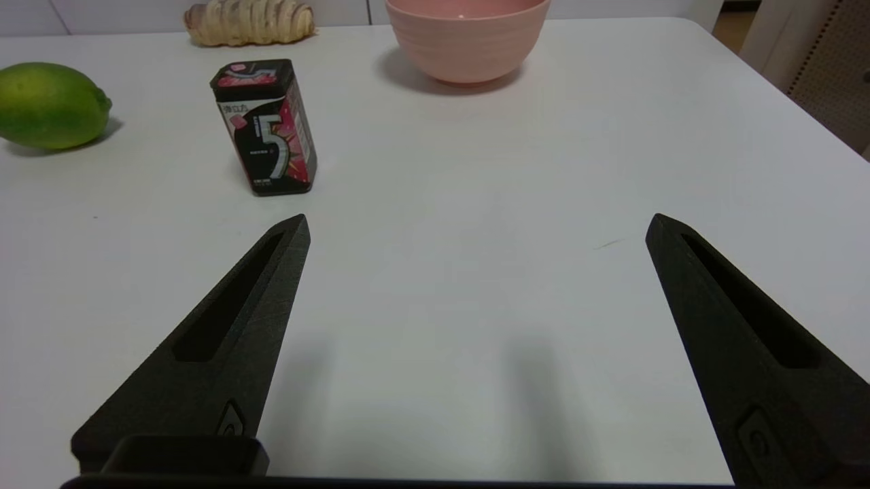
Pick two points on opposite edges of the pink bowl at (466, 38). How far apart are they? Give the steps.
Real span ≈ 12.3 cm
Edge pixels: (398, 42), (535, 42)
Apparent span = 535 - 398 = 137 px
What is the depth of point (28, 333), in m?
0.231
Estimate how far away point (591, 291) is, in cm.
23.7
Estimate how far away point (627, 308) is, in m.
0.229
